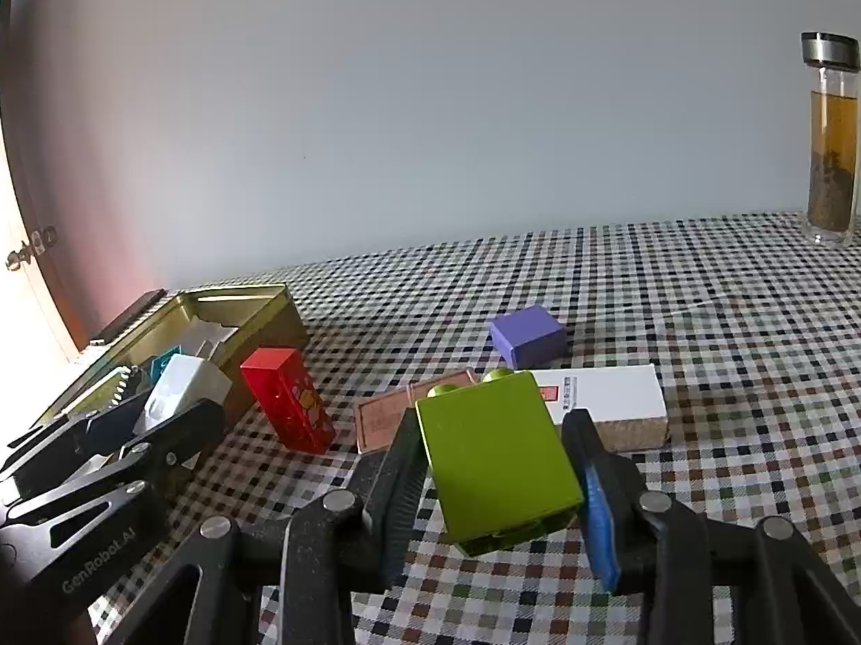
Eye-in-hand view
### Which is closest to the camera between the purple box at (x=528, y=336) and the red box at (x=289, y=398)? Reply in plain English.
Between the purple box at (x=528, y=336) and the red box at (x=289, y=398), the one that comes first in depth is the red box.

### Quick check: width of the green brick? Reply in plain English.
The estimated width of the green brick is 3.0 centimeters.

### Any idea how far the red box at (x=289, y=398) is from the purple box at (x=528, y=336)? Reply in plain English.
A straight line from the red box at (x=289, y=398) to the purple box at (x=528, y=336) would be 14.2 centimeters long.

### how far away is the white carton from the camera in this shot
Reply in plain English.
The range from the camera to the white carton is 18.2 centimeters.

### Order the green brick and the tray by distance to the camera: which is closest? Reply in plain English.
Checking the green brick against the tray, the one with less depth is the green brick.

